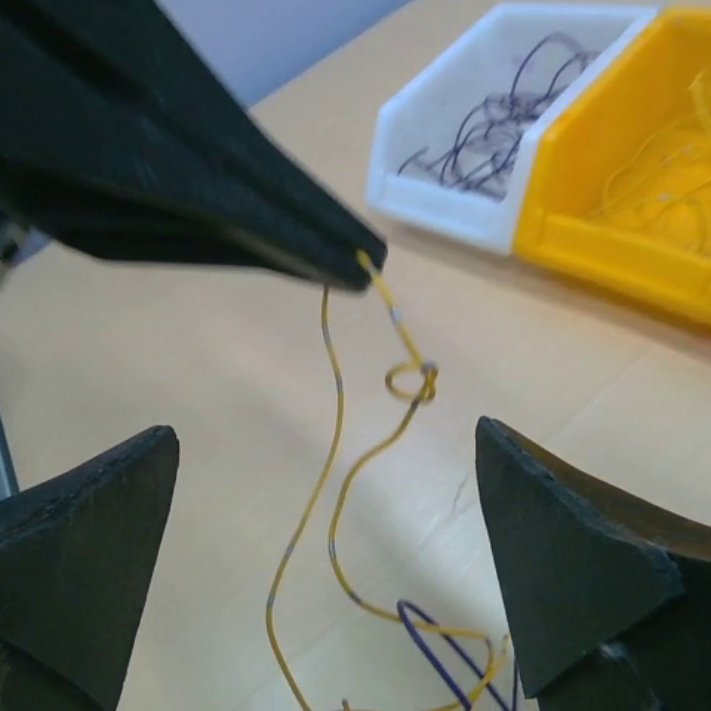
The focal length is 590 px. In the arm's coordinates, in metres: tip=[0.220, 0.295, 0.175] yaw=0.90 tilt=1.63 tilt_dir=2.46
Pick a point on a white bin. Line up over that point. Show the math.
White bin: at (439, 200)
Going straight down, the gripper lands at: (441, 630)
Offset right in the image ≈ 0.037 m
Offset up in the image ≈ 0.235 m
Image right, in the arm's axes = (cos(yaw), sin(yaw)) = (cos(0.90), sin(0.90)) = (0.622, 0.783)
Image up, in the arm's axes = (-sin(yaw), cos(yaw)) = (-0.783, 0.622)
Move = offset right * image right + offset up * image up = 0.037 * (0.622, 0.783) + 0.235 * (-0.783, 0.622) = (-0.161, 0.175) m
Goal = tip + move = (0.220, 0.295) + (-0.161, 0.175) = (0.059, 0.470) m
Length of the move = sqrt((-0.161)^2 + 0.175^2) = 0.238 m
Lined up before moving (within 0.02 m)? 0.238 >= 0.02, so no
